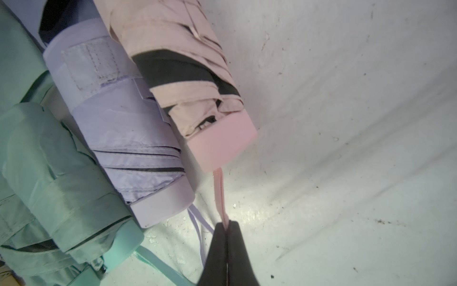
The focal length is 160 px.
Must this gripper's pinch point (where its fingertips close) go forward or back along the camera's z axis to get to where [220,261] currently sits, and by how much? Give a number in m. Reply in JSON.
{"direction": "back", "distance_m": 0.029}

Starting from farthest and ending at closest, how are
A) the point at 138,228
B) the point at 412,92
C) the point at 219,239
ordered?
the point at 138,228
the point at 412,92
the point at 219,239

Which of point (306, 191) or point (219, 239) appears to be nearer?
point (219, 239)

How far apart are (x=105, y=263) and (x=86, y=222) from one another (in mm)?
40

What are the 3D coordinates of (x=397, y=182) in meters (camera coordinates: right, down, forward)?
(0.129, 0.029, 0.120)

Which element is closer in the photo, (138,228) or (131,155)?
(131,155)

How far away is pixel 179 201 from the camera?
0.131m

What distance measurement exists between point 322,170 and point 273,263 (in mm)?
89

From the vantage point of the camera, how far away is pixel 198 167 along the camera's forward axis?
0.150 metres

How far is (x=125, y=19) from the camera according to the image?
0.081m

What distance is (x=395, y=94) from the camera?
115 millimetres

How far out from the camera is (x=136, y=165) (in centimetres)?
12.6

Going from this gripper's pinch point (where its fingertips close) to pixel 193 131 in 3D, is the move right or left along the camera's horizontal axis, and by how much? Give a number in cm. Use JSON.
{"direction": "left", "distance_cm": 1.7}

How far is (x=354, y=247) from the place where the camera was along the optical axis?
130 millimetres

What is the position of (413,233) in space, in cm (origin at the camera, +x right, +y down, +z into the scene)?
(14.2, 6.5, 12.1)

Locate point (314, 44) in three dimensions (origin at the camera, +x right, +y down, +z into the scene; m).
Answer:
(0.067, -0.068, 0.122)

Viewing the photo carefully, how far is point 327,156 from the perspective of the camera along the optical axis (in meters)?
0.127

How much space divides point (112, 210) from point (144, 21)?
14.6 centimetres

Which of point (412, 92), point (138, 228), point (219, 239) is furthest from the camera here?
point (138, 228)

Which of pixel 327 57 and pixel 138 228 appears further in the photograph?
pixel 138 228

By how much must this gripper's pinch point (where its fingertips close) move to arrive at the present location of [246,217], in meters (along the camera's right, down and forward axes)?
(0.018, 0.014, 0.050)

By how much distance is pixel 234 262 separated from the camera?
6.5 centimetres

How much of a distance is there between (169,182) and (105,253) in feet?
0.274

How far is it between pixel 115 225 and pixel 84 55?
131mm

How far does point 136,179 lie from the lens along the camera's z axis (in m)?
0.128

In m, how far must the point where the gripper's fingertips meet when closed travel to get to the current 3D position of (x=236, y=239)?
0.019

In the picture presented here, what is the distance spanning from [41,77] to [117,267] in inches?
8.19
